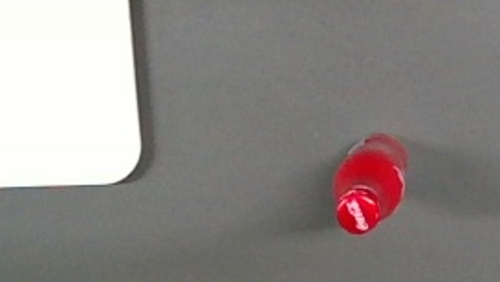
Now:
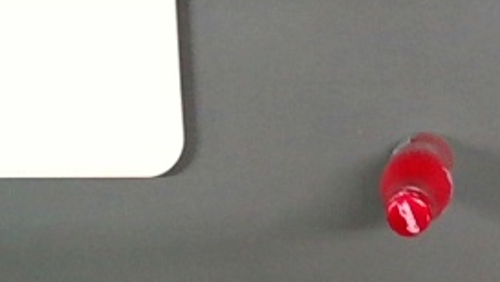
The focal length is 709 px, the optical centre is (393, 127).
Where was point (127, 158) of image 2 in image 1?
[84, 165]
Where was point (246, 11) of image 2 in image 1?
[200, 18]
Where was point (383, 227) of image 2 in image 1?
[337, 227]
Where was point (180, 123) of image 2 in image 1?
[137, 130]
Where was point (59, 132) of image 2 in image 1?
[15, 142]
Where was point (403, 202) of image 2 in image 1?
[352, 200]
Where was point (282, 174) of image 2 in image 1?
[240, 178]
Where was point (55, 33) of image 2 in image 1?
[9, 43]
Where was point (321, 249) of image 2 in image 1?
[280, 252]
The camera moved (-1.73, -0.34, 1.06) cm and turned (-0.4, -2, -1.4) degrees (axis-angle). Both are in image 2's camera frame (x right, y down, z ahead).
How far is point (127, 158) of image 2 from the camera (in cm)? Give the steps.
Match in image 1: (84, 165)
Lens distortion: small
Corrected for the turn = (84, 165) rotated by (0.4, 2, 1.4) degrees = (112, 152)
Disparity in x = 112 - 127 = -15 px
Pixels from centre = 112 - 393 = -281 px
Depth = (focal length × move right - pixels from centre × move ahead) / disparity = (709 × (-1.73) - (-281) × 1.06) / (-15) = (-1226.57 - (-297.86)) / (-15) = -928.71 / (-15) = 61.9 cm
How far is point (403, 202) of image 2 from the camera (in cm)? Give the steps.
Match in image 1: (352, 200)
Lens distortion: small
Corrected for the turn = (352, 200) rotated by (0.4, 2, 1.4) degrees = (375, 194)
Disparity in x = 375 - 403 = -28 px
Pixels from centre = 375 - 393 = -18 px
Depth = (focal length × move right - pixels from centre × move ahead) / disparity = (709 × (-1.73) - (-18) × 1.06) / (-28) = (-1226.57 - (-19.08)) / (-28) = -1207.49 / (-28) = 43.1 cm
